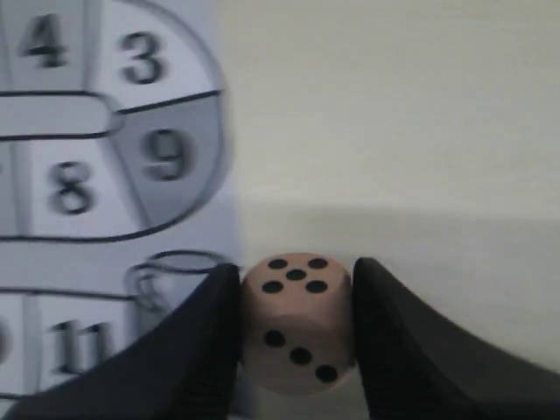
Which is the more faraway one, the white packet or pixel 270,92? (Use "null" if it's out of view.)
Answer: null
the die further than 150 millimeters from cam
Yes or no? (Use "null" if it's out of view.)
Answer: no
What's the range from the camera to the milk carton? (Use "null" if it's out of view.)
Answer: null
